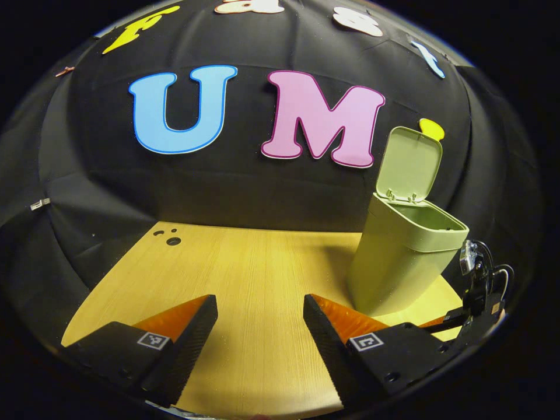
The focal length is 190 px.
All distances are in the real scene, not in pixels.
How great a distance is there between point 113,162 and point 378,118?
0.83 metres

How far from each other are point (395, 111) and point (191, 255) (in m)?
0.82

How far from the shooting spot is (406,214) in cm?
41.9

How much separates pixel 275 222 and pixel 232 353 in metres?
0.47

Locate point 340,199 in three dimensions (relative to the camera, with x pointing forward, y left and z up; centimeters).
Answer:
(60.2, -20.5, 4.1)

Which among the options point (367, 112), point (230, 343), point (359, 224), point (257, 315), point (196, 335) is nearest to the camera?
point (196, 335)

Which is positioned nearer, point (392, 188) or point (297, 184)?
point (392, 188)

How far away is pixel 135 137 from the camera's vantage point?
379 mm

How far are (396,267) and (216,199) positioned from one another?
0.53m

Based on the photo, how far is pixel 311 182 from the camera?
55.8 cm

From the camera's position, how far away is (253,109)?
1.345ft

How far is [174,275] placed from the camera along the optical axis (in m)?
0.41

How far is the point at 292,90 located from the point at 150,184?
1.723ft

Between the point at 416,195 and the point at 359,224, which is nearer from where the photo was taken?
the point at 416,195

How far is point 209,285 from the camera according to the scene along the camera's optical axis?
40.2 centimetres

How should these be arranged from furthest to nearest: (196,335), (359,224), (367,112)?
(359,224)
(367,112)
(196,335)

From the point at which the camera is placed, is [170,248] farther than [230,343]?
Yes

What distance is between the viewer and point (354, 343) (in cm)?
6.4

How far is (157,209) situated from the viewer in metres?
0.55

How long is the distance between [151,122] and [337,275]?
718mm

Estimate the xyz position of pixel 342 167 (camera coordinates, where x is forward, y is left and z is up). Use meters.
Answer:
(0.536, -0.194, 0.146)

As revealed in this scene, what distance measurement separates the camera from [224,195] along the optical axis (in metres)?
0.55

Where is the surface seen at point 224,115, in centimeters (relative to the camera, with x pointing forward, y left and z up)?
(40.6, 13.5, 27.6)
